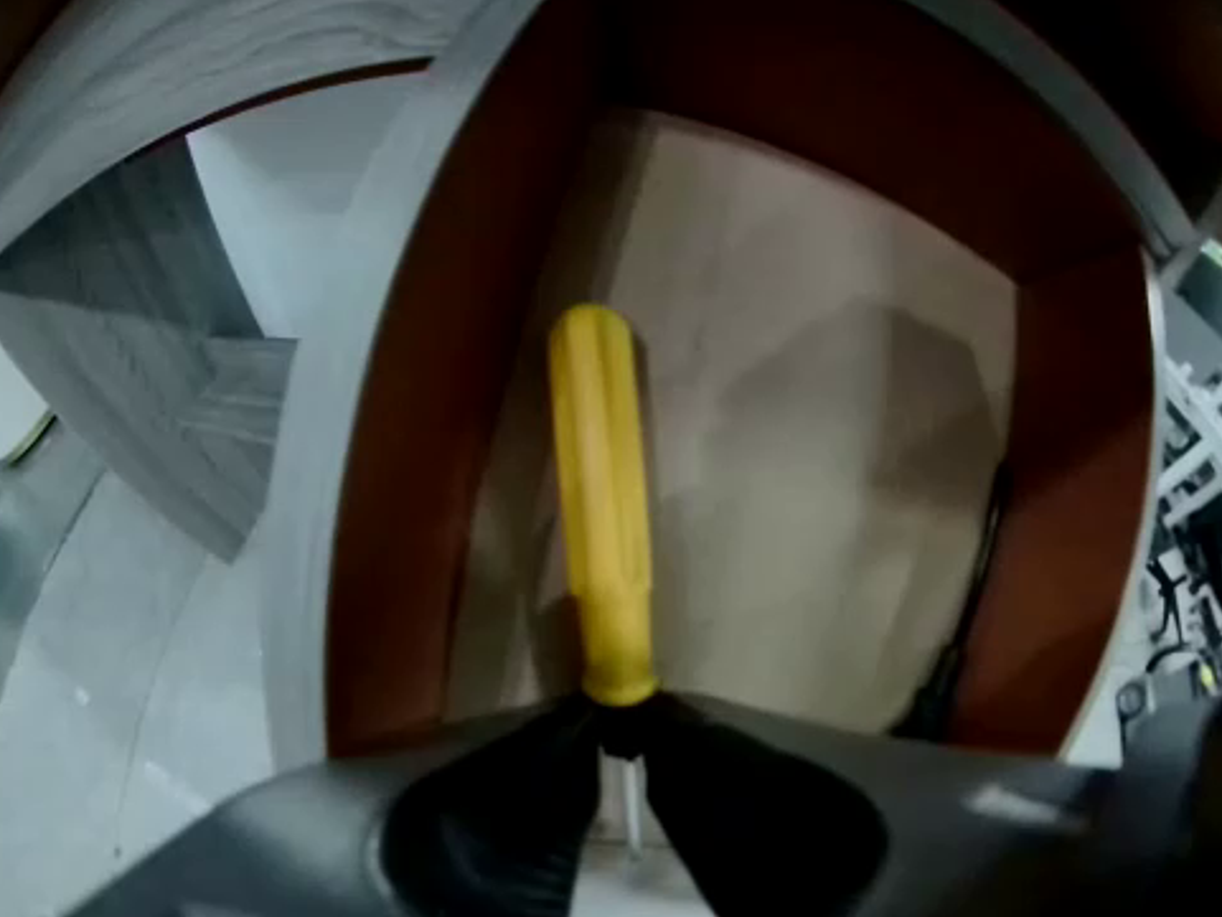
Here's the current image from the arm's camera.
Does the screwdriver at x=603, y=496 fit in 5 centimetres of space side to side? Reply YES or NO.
YES
